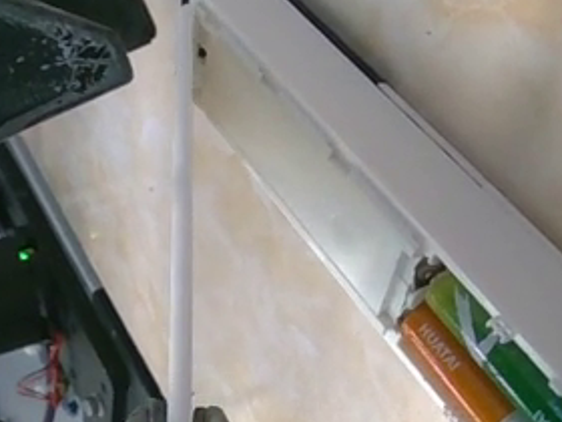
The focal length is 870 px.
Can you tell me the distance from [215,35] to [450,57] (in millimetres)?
55

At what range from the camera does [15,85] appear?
0.200 meters

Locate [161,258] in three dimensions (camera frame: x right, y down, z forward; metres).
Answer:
(-0.046, 0.018, 0.333)

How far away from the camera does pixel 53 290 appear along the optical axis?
17.93 inches

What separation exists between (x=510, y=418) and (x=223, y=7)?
4.22 inches

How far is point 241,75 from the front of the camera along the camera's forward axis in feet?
0.624

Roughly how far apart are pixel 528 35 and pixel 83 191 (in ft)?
0.937

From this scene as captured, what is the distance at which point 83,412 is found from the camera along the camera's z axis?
1.610 ft

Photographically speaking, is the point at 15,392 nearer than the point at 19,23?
No

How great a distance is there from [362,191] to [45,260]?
0.327 metres

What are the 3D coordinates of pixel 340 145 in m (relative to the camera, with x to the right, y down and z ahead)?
(0.011, -0.012, 0.166)

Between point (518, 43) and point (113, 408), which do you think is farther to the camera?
point (113, 408)

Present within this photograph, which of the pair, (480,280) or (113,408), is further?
(113,408)

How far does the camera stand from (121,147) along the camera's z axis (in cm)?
34.0

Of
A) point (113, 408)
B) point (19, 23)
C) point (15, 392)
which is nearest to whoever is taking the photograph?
point (19, 23)

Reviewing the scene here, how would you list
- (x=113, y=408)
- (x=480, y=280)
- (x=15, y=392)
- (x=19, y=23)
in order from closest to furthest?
(x=480, y=280) → (x=19, y=23) → (x=113, y=408) → (x=15, y=392)

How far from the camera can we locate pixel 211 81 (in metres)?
0.203

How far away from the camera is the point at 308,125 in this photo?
0.569 ft

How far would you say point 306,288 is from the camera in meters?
0.240

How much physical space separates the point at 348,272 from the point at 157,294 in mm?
191

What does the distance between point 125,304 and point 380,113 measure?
24.3 cm

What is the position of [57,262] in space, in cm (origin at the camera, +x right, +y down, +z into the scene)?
(-11.9, 2.7, 45.2)

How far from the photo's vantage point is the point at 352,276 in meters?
0.172
